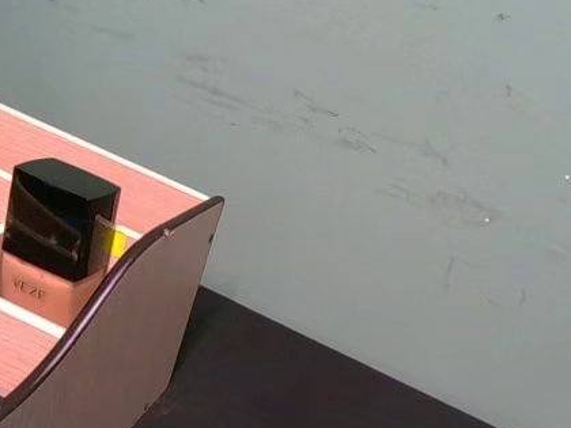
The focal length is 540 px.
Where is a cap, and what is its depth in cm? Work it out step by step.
Pixel: (61, 212)
Edges: (51, 271), (69, 164)
Apparent size = sqrt((69 - 51)^2 + (271 - 164)^2) = 109 px
Actual size ≈ 4.7 cm
Depth = focal length * actual size / apparent size = 540 * 4.7 / 109 = 23.3 cm
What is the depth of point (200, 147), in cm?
45.1
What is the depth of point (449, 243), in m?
0.425
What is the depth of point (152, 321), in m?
0.267
